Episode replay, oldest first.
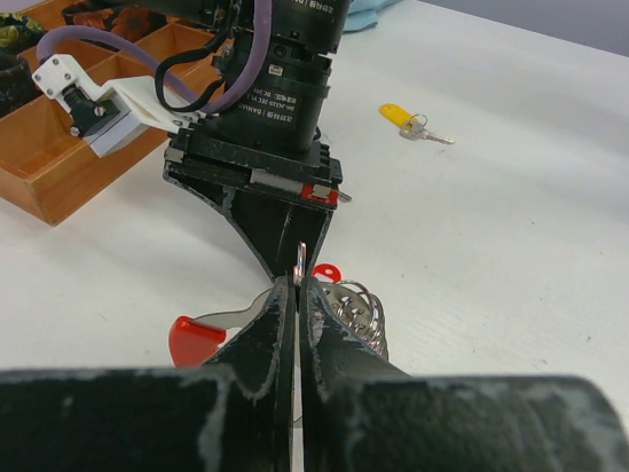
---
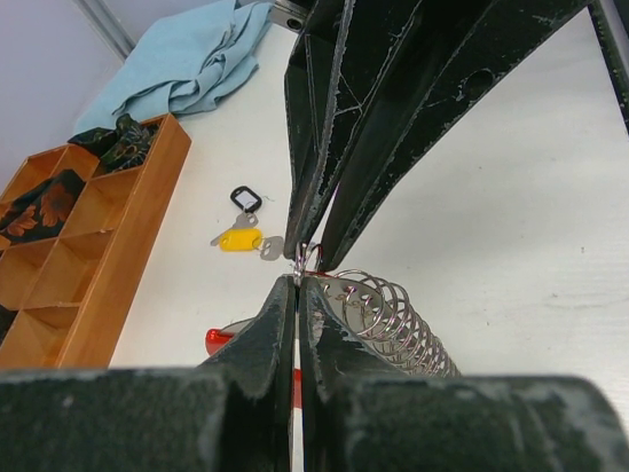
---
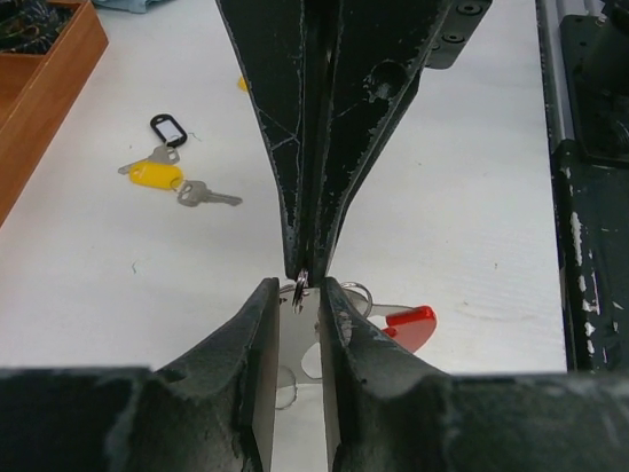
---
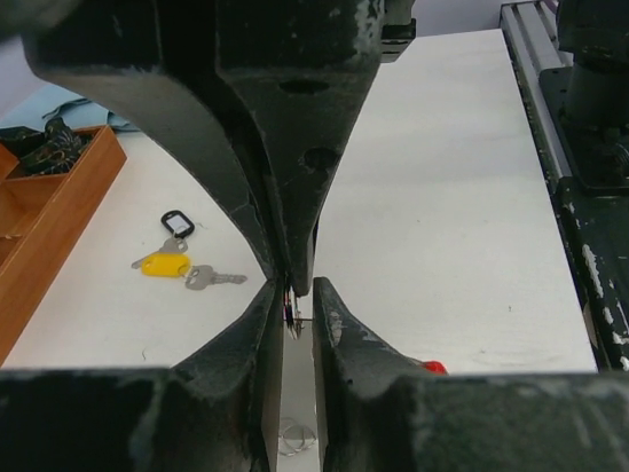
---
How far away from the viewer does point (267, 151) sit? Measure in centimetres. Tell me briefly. It's 9.2 centimeters away.
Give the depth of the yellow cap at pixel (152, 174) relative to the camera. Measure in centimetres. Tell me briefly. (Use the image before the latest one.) It's 37.2 centimeters away.
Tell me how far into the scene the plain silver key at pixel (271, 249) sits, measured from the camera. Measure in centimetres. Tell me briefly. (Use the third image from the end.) Roughly 40.6 centimeters.
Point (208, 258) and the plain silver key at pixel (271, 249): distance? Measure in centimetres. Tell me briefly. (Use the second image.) My estimate is 6.9 centimeters.
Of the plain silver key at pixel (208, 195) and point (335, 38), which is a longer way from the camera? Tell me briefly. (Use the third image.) The plain silver key at pixel (208, 195) is more distant.
